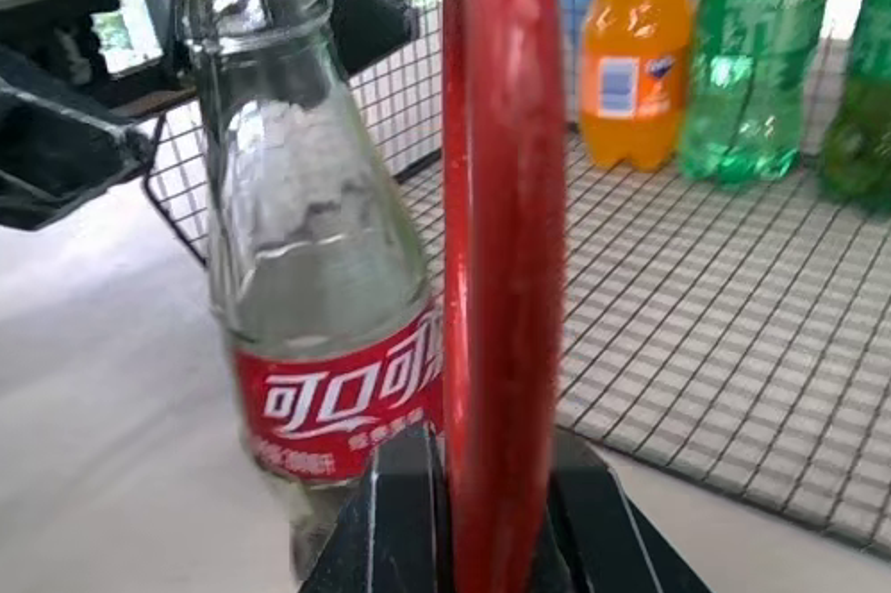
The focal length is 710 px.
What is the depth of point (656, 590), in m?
0.06
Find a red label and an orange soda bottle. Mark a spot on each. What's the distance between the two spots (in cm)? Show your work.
Red label: at (318, 415), depth ≈ 15.0 cm
Orange soda bottle: at (640, 24), depth ≈ 35.2 cm
Offset across the image ≈ 23.4 cm
Depth offset = 35.2 - 15.0 = 20.2 cm
Straight-line distance = √(offset across the image² + depth offset²) = √(23.4² + 20.2²) = 30.9 cm
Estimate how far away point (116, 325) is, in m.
0.36
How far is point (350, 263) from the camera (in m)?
0.14
